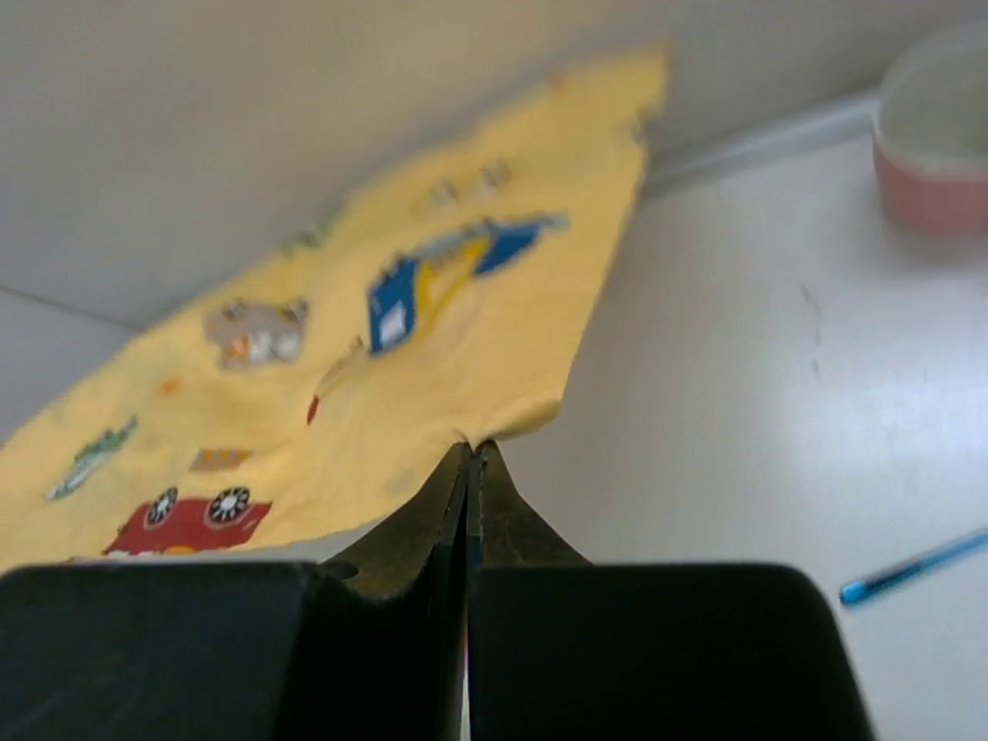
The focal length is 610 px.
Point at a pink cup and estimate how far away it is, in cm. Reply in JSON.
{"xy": [934, 147], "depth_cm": 36.9}
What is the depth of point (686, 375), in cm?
44.4
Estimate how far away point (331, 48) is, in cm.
41.1
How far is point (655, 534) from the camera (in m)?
0.426
